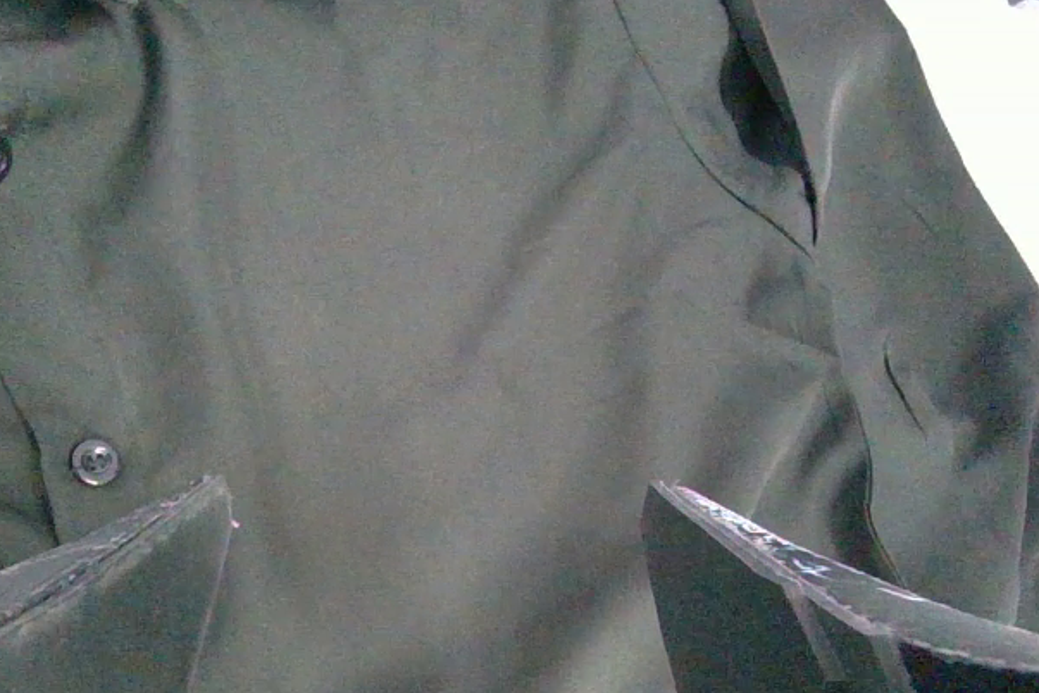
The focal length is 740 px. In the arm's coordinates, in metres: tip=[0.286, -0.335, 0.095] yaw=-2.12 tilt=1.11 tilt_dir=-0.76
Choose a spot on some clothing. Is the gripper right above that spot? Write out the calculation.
Clothing: at (445, 261)
Spot straight below the gripper: (335, 521)
Gap right in the image ≈ 0.034 m
Gap up in the image ≈ 0.086 m
Image right, in the arm's axes = (cos(yaw), sin(yaw)) = (cos(-2.12), sin(-2.12)) = (-0.522, -0.853)
Image up, in the arm's axes = (-sin(yaw), cos(yaw)) = (0.853, -0.522)
Move = gap right × image right + gap up × image up = 0.034 × (-0.522, -0.853) + 0.086 × (0.853, -0.522) = (0.056, -0.074) m
Goal = tip + move = (0.286, -0.335) + (0.056, -0.074) = (0.342, -0.409) m
Distance to move = √(0.056² + (-0.074)²) = 0.093 m
Lined up (within 0.02 m)? 0.093 ≥ 0.02, so no
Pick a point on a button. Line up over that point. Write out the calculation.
Button: at (95, 455)
Spot straight below the gripper: (335, 521)
Gap right in the image ≈ -0.066 m
Gap up in the image ≈ 0.016 m
Image right, in the arm's axes = (cos(yaw), sin(yaw)) = (cos(-2.12), sin(-2.12)) = (-0.522, -0.853)
Image up, in the arm's axes = (-sin(yaw), cos(yaw)) = (0.853, -0.522)
Move = gap right × image right + gap up × image up = -0.066 × (-0.522, -0.853) + 0.016 × (0.853, -0.522) = (0.048, 0.048) m
Goal = tip + move = (0.286, -0.335) + (0.048, 0.048) = (0.334, -0.287) m
Distance to move = √(0.048² + 0.048²) = 0.068 m
Lined up before the move (within 0.02 m)? 0.068 ≥ 0.02, so no
